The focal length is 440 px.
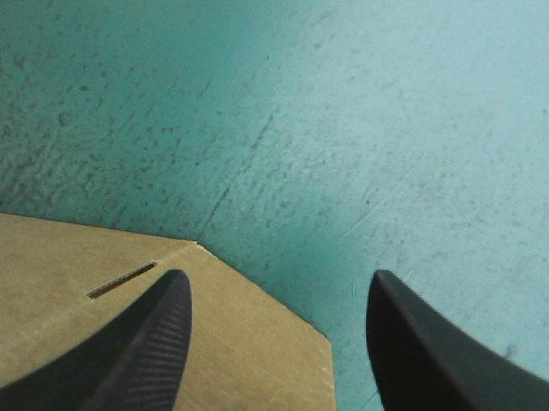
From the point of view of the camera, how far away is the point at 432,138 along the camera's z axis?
0.27 m

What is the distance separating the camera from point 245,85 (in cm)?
27.6

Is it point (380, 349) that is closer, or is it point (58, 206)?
point (380, 349)

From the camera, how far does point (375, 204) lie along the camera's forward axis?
27.0 centimetres

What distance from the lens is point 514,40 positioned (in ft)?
0.87

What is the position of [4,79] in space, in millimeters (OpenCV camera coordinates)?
(-178, -83, 288)

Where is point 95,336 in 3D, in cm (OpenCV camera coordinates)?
(-3.4, 2.5, 8.6)

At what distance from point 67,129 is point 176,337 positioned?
0.22 metres

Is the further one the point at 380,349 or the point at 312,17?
the point at 312,17

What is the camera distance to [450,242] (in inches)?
10.51

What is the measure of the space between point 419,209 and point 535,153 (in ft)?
0.25

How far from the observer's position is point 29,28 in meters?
0.29

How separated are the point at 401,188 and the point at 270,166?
81 millimetres

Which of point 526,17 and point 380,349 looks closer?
point 380,349

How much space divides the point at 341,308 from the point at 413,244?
58 millimetres

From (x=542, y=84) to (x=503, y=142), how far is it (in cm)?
4.1

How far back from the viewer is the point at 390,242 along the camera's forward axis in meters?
0.27

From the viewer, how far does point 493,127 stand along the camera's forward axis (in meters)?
0.27

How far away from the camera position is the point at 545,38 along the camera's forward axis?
0.26m

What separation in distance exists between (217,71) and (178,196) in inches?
3.28

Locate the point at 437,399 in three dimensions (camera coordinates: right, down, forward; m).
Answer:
(0.027, 0.033, 0.076)
